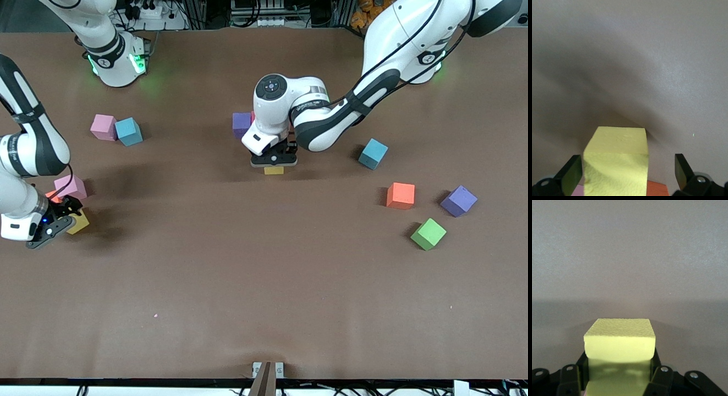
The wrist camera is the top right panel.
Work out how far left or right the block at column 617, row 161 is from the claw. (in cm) I'd say 0.8 centimeters left.
